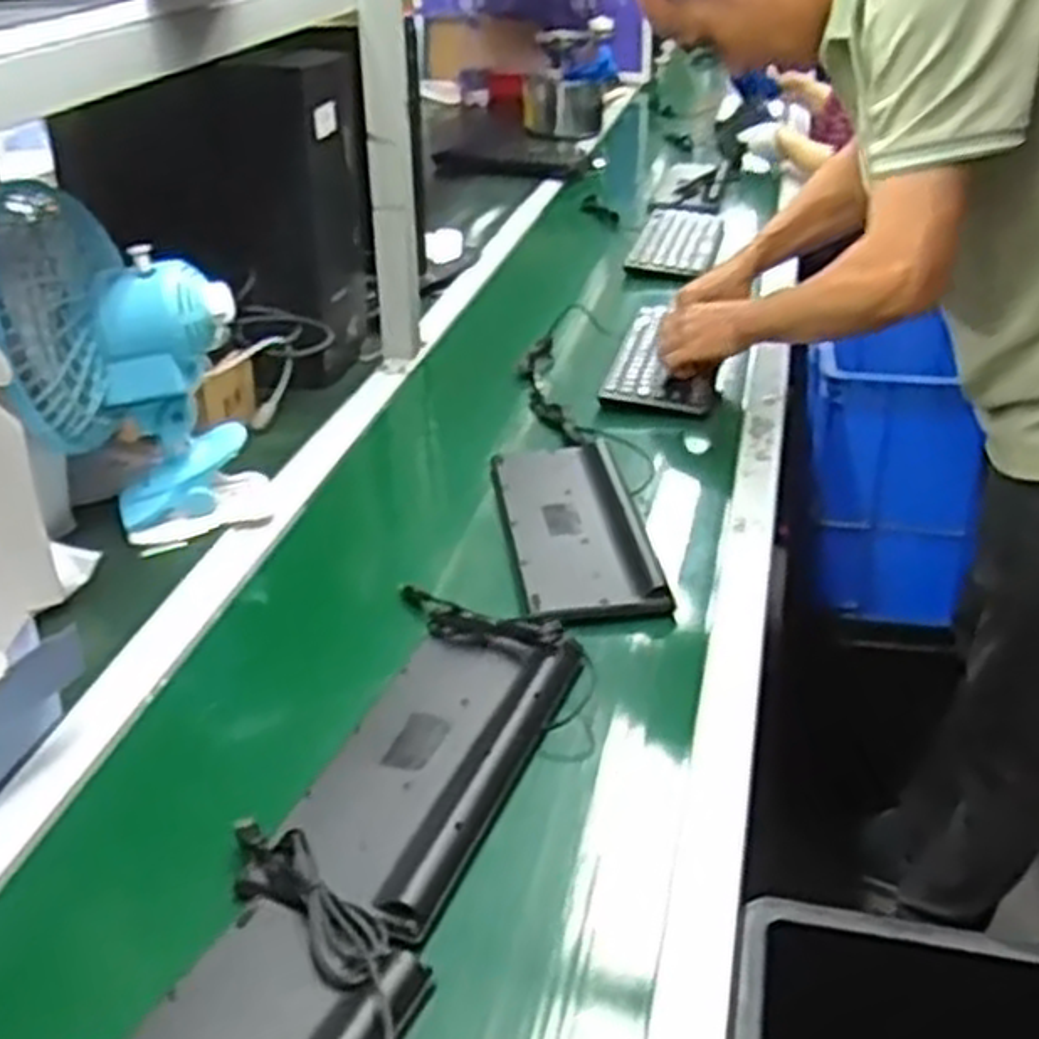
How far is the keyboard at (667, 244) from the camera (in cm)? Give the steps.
Edges: (632, 245), (720, 245)
Actual size ~ 13.6 cm
Apparent size = 720 - 632 = 88 px
Focal length ~ 1200 px
Depth = focal length * actual size / apparent size = 1200 * 13.6 / 88 = 185.5 cm
